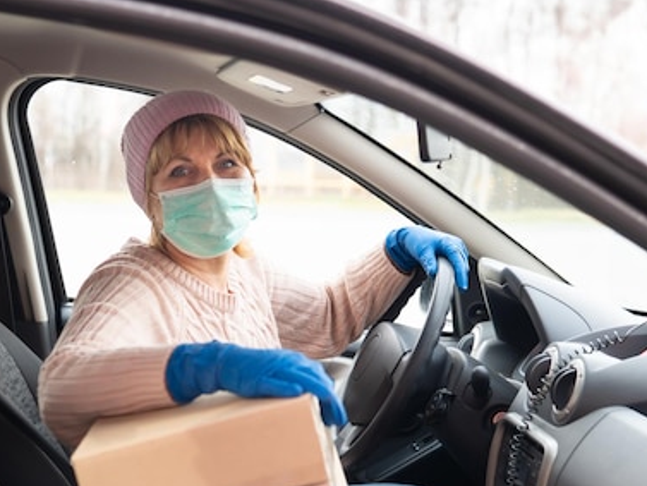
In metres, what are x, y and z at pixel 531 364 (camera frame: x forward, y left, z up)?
(2.02, -0.41, -0.24)

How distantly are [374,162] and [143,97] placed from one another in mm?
749

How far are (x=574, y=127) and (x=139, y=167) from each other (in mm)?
1109

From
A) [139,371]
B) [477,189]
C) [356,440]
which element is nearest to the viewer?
[139,371]

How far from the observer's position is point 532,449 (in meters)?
1.91

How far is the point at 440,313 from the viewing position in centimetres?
203

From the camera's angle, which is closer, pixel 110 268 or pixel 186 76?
pixel 110 268

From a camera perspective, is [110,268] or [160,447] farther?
[110,268]

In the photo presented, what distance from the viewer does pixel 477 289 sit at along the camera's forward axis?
2.76 meters

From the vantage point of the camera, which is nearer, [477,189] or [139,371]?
[139,371]

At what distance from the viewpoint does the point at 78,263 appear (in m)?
3.34

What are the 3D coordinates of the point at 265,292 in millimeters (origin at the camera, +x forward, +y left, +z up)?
(2186, 124, -106)

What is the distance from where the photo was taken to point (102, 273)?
6.06 feet

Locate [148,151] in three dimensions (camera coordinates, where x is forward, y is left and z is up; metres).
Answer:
(1.94, 0.33, 0.17)

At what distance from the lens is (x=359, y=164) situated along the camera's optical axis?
2.78 meters

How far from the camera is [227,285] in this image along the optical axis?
2.01 metres

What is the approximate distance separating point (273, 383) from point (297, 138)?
1605 mm

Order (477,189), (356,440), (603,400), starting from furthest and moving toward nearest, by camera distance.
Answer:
(477,189)
(356,440)
(603,400)

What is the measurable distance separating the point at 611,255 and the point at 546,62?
229 inches

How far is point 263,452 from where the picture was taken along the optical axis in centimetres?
121

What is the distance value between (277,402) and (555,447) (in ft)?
2.59

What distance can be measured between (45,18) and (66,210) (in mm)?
2432

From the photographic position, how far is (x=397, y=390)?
211cm
